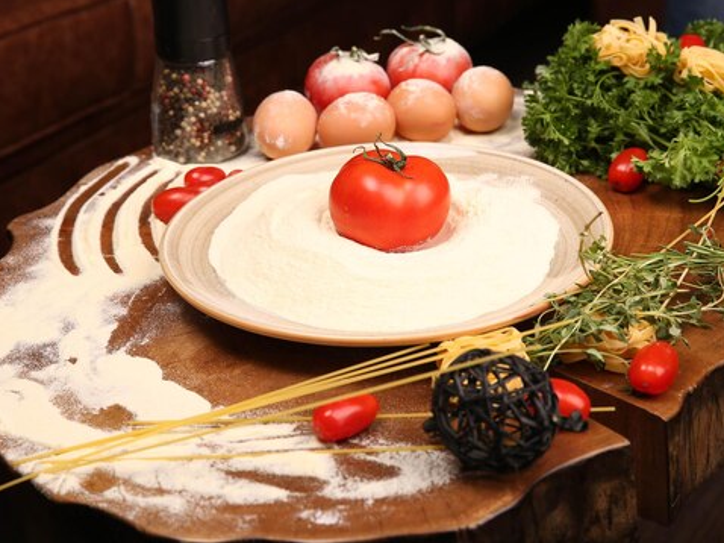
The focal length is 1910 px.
which one closer to camera, the rosemary sprig at x=652, y=293 or the bunch of parsley? -> rosemary sprig
Ignore everything else; how wide is the woven black ball at x=494, y=411? In inches, please. Leave out the unit. -> 2.7
What's the overall length of the flour pile on plate? In inches, please. Leave out the unit. -> 8.7
Distance, the pepper grinder at x=193, y=62 to the woven black ball at x=494, y=411? In inches, please. Leave out the unit. -> 19.7
